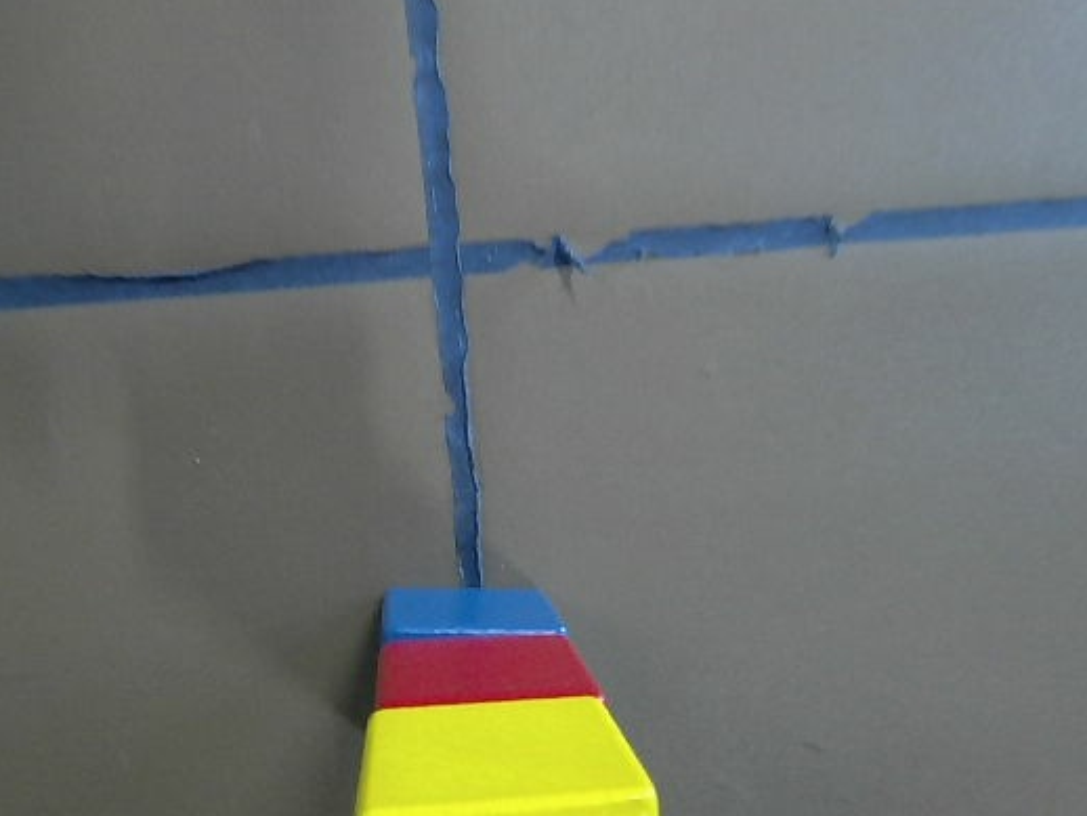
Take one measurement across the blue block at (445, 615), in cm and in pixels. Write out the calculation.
Real size ≈ 4.9 cm
Opposite edges: (382, 615), (559, 615)
Size in pixels = 559 - 382 = 177 px
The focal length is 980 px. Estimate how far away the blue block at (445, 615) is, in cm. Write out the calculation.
Distance from the camera = focal length × real size / size in pixels = 980 × 4.9 / 177 = 27.1 cm
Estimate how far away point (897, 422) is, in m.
0.32
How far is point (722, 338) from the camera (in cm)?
31.2
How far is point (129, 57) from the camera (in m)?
0.29
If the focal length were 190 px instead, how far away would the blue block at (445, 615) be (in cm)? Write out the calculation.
Distance from the camera = focal length × real size / size in pixels = 190 × 4.9 / 177 = 5.3 cm
